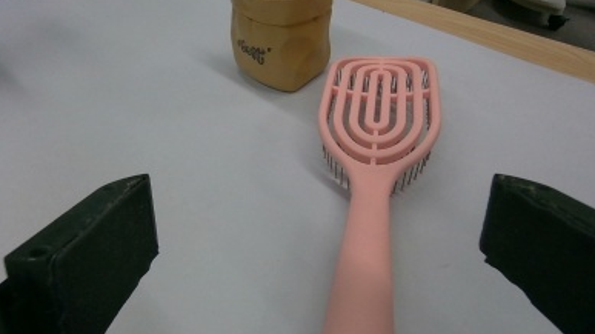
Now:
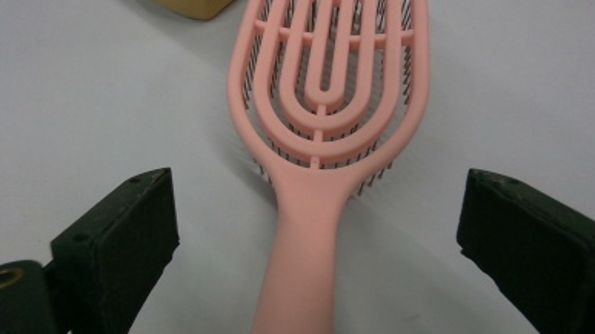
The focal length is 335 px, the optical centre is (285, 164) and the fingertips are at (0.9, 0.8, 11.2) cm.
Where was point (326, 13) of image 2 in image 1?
[374, 82]
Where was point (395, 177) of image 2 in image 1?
[426, 183]
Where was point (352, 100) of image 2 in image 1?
[394, 127]
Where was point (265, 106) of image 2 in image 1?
[341, 130]
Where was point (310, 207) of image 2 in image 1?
[372, 185]
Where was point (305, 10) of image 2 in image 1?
[361, 81]
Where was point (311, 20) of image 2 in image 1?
[365, 87]
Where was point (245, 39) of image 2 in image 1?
[327, 95]
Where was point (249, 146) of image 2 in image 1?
[333, 154]
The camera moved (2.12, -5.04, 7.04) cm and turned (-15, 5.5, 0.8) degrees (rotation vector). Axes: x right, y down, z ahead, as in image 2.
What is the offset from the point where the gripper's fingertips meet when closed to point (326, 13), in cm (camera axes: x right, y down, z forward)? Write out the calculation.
Same point in image 1: (374, 82)
Lens distortion: small
Corrected for the turn = (374, 82) rotated by (15, -5.5, -0.8) degrees = (346, -18)
Disparity in y = -18 - 13 = -31 px
Pixels from centre = -18 - 164 = -182 px
Depth = (focal length * move down - pixels from centre * move ahead) / disparity = (335 * (-5.04) - (-182) * 7.04) / (-31) = (-1688.4 - (-1281.28)) / (-31) = -407.12 / (-31) = 13.1 cm
Right of the camera = (x - centre x) * depth / focal length = (326 - 285) * 13.1 / 335 = 1.6 cm
Down from the camera = (y - centre y) * depth / focal length = (13 - 164) * 13.1 / 335 = -5.9 cm
From the fingertips = (right, down, depth) - fingertips = (1.6, -5.9, 13.1) - (0.9, 0.8, 11.2) = (0.7, -6.7, 1.9) cm
Is that point where the fingertips would close? no
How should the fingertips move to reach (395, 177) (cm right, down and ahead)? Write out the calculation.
Same point in image 1: (426, 183)
Lens distortion: small
Corrected for the turn = (426, 183) rotated by (15, -5.5, -0.8) degrees = (391, 93)
Disparity in y = 93 - 177 = -84 px
Pixels from centre = 93 - 164 = -71 px
Depth = (focal length * move down - pixels from centre * move ahead) / disparity = (335 * (-5.04) - (-71) * 7.04) / (-84) = (-1688.4 - (-499.84)) / (-84) = -1188.56 / (-84) = 14.1 cm
Right of the camera = (x - centre x) * depth / focal length = (395 - 285) * 14.1 / 335 = 4.6 cm
Down from the camera = (y - centre y) * depth / focal length = (177 - 164) * 14.1 / 335 = 0.5 cm
From the fingertips = (right, down, depth) - fingertips = (4.6, 0.5, 14.1) - (0.9, 0.8, 11.2) = (3.7, -0.3, 2.9) cm
Is that point where the fingertips would close? no
